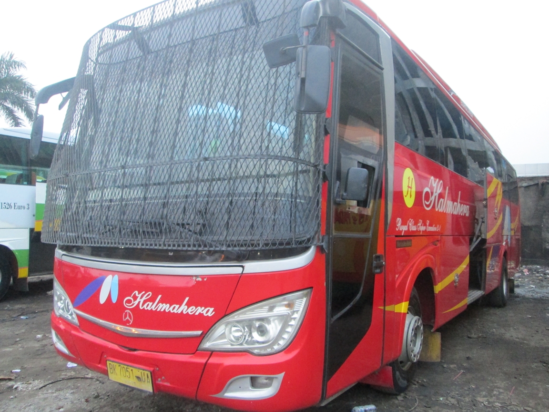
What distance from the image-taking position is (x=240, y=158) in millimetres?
2523

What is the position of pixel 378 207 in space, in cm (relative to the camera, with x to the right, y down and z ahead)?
(75, 1, 325)

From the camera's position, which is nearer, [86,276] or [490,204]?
[86,276]

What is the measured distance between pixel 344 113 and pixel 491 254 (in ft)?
16.5

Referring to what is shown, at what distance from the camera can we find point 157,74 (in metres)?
3.12

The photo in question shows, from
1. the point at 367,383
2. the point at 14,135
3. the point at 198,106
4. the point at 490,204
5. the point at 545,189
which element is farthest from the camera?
the point at 545,189

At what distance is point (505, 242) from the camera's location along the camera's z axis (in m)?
8.24

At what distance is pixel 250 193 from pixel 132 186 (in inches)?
34.6

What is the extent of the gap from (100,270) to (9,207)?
5768 mm

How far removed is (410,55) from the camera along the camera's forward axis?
436cm

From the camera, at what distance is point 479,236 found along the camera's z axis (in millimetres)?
6066

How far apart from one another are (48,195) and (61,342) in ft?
3.64

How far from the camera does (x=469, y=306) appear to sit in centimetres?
848

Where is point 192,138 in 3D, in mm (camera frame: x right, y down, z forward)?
(-511, -425, 2807)

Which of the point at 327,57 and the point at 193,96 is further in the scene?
the point at 193,96

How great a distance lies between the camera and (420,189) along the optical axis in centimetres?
410

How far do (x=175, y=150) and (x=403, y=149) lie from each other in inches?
78.0

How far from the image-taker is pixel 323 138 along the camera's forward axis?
261cm

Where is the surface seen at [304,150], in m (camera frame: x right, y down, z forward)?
(0.17, -0.32, 2.57)

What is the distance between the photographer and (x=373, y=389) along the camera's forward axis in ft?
12.7

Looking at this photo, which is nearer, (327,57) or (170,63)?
(327,57)

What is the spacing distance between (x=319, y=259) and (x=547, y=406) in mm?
2653

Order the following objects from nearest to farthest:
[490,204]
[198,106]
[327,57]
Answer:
[327,57]
[198,106]
[490,204]
